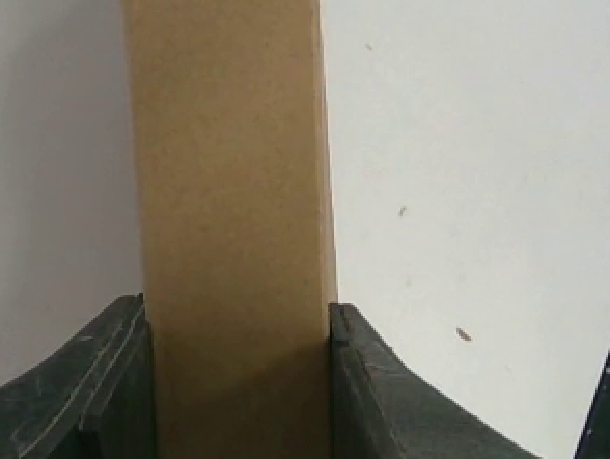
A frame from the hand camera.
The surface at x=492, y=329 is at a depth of 34.4 cm.
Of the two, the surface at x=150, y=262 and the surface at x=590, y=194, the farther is the surface at x=590, y=194.
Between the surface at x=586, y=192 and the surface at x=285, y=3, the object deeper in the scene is the surface at x=586, y=192.
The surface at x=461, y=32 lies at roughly 33.5 cm from the camera.
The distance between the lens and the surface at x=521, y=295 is 35.4 cm.
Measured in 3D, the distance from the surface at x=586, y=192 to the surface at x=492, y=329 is 8.7 cm.
